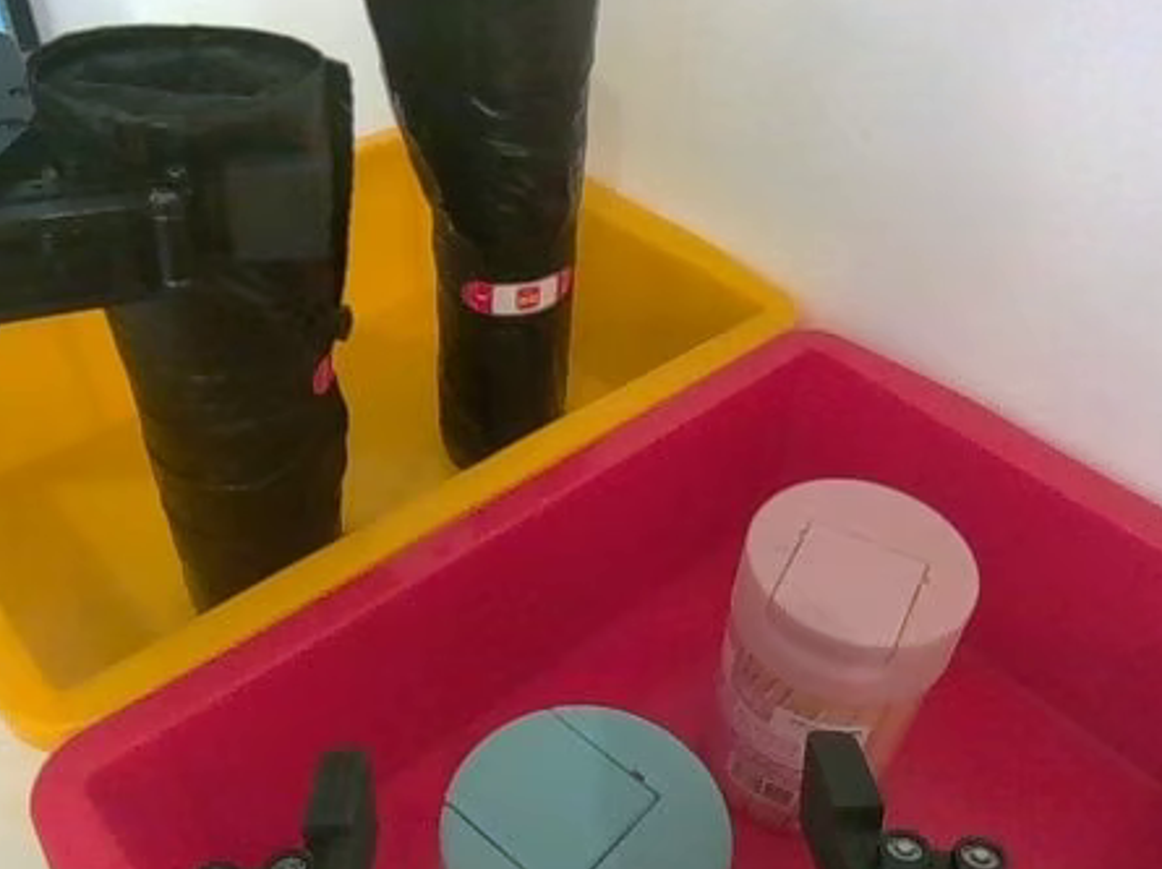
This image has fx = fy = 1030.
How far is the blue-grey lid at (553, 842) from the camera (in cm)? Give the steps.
Physical span ≈ 4.6 cm
Endpoints: (442, 842), (729, 842)
Span in pixels = 729 − 442 = 287 px
Depth = focal length × physical span ÷ span in pixels = 1030 × 4.6 ÷ 287 = 16.5 cm
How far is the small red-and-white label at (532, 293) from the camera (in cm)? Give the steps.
Physical span ≈ 3.1 cm
Endpoints: (466, 303), (569, 289)
Span in pixels = √((569 − 466)² + (303 − 289)²) = 104 px
Depth = focal length × physical span ÷ span in pixels = 1030 × 3.1 ÷ 104 = 30.7 cm
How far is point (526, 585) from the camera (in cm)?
25.8
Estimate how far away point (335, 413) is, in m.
0.251
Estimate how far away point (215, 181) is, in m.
0.181
